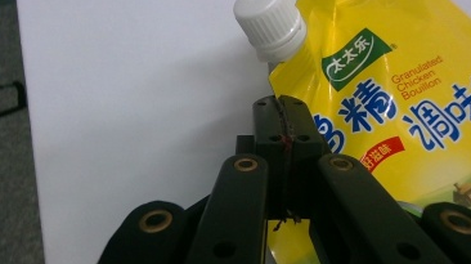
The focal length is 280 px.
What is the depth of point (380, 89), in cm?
10.0
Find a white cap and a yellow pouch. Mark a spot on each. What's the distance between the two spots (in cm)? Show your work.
White cap: at (267, 13), depth ≈ 8.0 cm
Yellow pouch: at (402, 75), depth ≈ 10.4 cm
Offset in the image plane ≈ 5.4 cm
Depth offset = 10.4 - 8.0 = 2.4 cm
Straight-line distance = √(offset in the image plane² + depth offset²) = √(5.4² + 2.4²) = 5.9 cm
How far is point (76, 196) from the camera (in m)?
0.121
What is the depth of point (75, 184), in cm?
12.3
